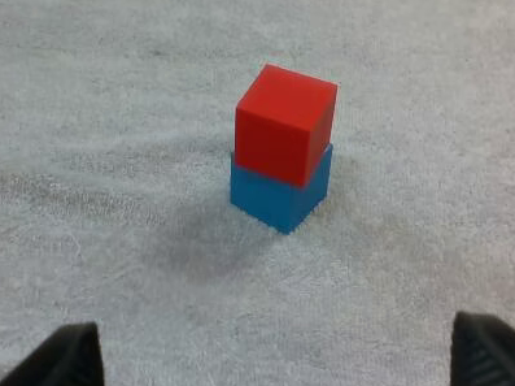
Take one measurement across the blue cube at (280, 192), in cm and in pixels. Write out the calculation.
True size ~ 5.4 cm
Edge pixels: (231, 199), (327, 186)
Size in the image = sqrt((327 - 231)**2 + (199 - 186)**2) = 97 px
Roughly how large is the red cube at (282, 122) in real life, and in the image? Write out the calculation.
True size ~ 5.4 cm
Edge pixels: (267, 176), (297, 73)
Size in the image = sqrt((297 - 267)**2 + (176 - 73)**2) = 107 px
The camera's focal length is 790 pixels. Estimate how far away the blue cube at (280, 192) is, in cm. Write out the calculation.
Depth = focal length * true size / size in the image = 790 * 5.4 / 97 = 44.0 cm
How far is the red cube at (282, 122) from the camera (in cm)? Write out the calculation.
Depth = focal length * true size / size in the image = 790 * 5.4 / 107 = 39.9 cm
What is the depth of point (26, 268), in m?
0.418
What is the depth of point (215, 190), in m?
0.458
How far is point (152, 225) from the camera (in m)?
0.439
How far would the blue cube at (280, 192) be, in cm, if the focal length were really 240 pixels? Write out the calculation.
Depth = focal length * true size / size in the image = 240 * 5.4 / 97 = 13.4 cm
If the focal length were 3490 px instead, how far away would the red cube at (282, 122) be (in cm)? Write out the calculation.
Depth = focal length * true size / size in the image = 3490 * 5.4 / 107 = 176.1 cm
